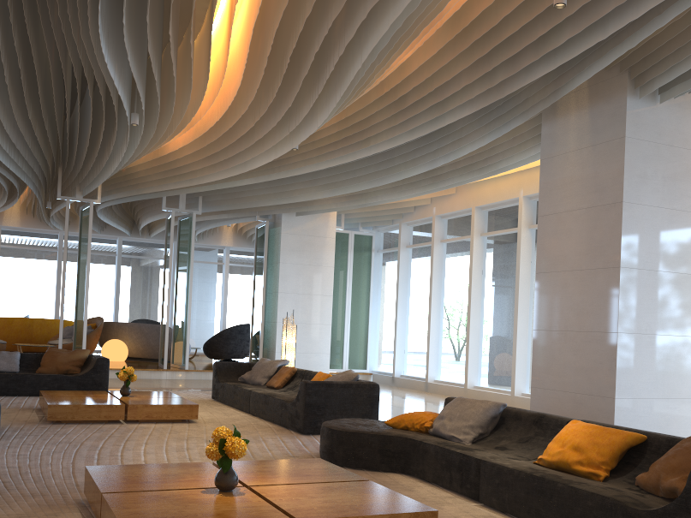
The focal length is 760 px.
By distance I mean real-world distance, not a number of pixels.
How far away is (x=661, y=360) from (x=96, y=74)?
6463mm

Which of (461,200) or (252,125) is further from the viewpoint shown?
(461,200)

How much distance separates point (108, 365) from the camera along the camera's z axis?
1105 centimetres

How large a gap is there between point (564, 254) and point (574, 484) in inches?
158

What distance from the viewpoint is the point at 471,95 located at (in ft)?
26.0

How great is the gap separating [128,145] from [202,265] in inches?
454

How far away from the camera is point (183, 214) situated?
54.9 feet

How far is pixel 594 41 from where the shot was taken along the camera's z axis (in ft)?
20.1

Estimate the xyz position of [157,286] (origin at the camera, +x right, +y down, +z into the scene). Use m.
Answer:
(-5.54, 0.82, 22.47)

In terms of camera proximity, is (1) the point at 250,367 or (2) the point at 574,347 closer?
(2) the point at 574,347

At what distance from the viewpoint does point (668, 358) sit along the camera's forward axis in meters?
7.42

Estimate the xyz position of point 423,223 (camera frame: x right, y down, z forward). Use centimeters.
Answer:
(162, -74, 1588)

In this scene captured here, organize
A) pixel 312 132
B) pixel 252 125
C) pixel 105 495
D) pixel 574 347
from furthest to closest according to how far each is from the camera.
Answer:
pixel 252 125
pixel 312 132
pixel 574 347
pixel 105 495

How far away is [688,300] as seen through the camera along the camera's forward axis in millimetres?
7575

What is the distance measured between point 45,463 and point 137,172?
8.92 metres

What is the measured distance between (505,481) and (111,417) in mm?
4941

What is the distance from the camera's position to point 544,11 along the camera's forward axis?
6411 mm

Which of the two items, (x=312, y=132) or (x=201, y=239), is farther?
(x=201, y=239)

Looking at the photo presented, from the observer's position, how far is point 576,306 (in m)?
7.70

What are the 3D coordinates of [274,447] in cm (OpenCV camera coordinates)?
(-67, 178, 708)

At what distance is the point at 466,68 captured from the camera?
778cm

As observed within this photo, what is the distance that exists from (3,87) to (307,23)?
476 cm

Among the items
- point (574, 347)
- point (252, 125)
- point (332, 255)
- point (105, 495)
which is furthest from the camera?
point (332, 255)
